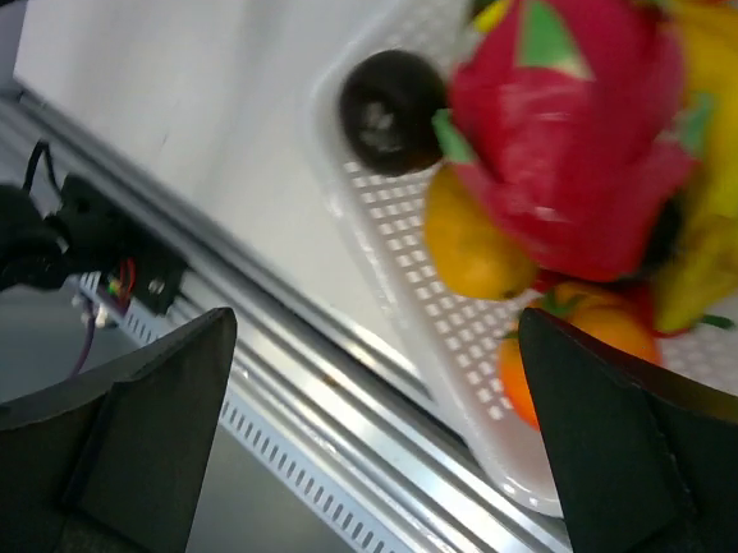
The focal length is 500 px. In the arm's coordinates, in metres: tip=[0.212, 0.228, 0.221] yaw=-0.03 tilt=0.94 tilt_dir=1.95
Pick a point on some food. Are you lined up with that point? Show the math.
Food: pixel (562, 119)
Going straight down, the gripper lands at: (485, 283)
Gap right in the image ≈ 0.045 m
Gap up in the image ≈ 0.063 m
Image right, in the arm's axes = (cos(yaw), sin(yaw)) = (cos(-0.03), sin(-0.03)) = (1.000, -0.030)
Image up, in the arm's axes = (-sin(yaw), cos(yaw)) = (0.030, 1.000)
Move = gap right · image right + gap up · image up = 0.045 · (1.000, -0.030) + 0.063 · (0.030, 1.000) = (0.047, 0.062) m
Target = tip + move = (0.212, 0.228) + (0.047, 0.062) = (0.259, 0.290) m
Distance to move = √(0.047² + 0.062²) = 0.078 m
Lined up (within 0.02 m)? 0.078 ≥ 0.02, so no
